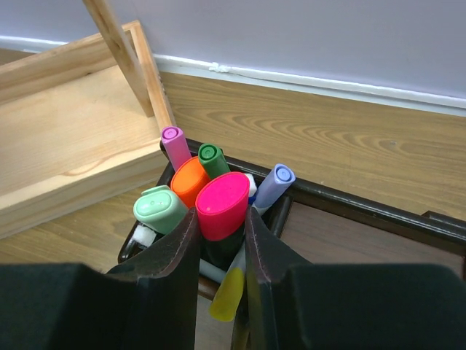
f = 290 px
If you want to line up with the blue cap located at column 280, row 178, is it a left or a right move? Right.
How much does the wrist need to advance for the fingertips to be even with the blue cap located at column 280, row 178? 0.9cm.
